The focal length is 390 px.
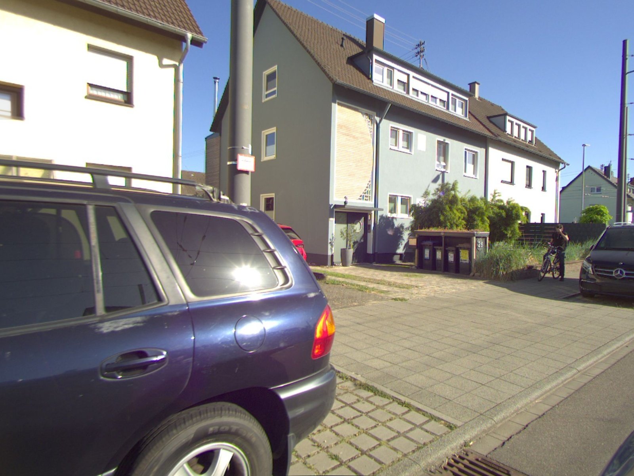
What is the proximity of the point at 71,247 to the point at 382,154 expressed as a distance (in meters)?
15.9

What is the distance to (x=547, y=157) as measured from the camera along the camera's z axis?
88.1 feet

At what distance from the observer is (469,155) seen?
21.2 meters

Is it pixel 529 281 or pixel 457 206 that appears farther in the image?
pixel 457 206

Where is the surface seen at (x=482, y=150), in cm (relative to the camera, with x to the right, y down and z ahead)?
(934, -475, 2177)

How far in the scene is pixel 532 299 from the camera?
8.58 meters

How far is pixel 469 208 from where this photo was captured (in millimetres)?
17211

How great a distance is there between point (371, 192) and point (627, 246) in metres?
9.10

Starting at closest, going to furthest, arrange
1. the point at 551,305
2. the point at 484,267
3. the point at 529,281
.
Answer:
the point at 551,305
the point at 529,281
the point at 484,267

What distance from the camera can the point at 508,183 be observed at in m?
23.5

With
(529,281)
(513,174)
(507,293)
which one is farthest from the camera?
(513,174)

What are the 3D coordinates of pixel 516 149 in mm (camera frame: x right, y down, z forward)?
(12451, -5276, 24000)

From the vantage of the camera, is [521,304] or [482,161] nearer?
[521,304]

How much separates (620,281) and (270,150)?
1410 cm

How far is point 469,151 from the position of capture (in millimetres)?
21174

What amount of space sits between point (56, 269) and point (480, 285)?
10476 millimetres

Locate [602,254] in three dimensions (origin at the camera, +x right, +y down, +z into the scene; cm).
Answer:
(689, 39, 923)

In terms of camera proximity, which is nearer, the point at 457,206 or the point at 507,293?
the point at 507,293

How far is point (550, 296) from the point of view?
9.14 meters

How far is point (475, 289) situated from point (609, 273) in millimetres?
3030

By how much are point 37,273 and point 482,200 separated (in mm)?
18314

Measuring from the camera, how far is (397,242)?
17.4m

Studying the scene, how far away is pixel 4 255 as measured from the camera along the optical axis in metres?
1.44
